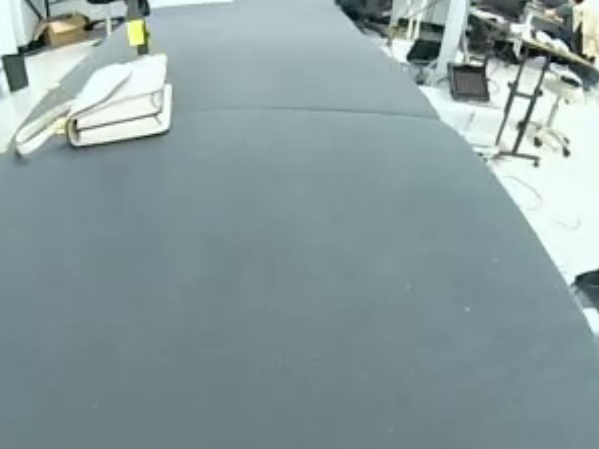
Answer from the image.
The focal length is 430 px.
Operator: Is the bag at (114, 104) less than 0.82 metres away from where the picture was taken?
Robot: yes
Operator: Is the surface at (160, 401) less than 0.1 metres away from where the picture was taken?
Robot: no
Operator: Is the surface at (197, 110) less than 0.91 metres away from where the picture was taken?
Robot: yes
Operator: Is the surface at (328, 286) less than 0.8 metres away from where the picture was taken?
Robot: yes
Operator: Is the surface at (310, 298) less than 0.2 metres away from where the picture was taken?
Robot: no
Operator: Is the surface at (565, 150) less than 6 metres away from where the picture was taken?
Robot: yes
